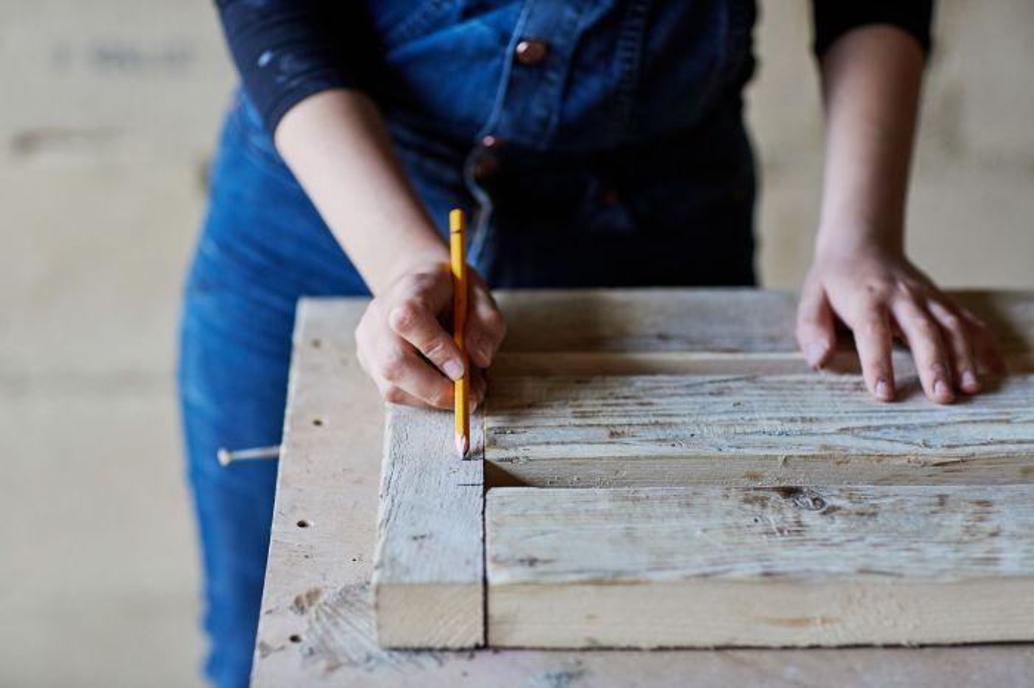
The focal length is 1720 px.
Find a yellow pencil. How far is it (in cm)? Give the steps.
Pixel: (458, 321)
Endpoints: (455, 208), (461, 456)
Span in pixels = √((461 - 455)² + (456 - 208)²) = 248 px
Real span ≈ 16.5 cm
Depth = focal length × real span / span in pixels = 1720 × 16.5 / 248 = 114.4 cm
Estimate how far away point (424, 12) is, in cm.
134.0
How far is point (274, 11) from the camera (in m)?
1.273
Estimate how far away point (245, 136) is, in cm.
147.1
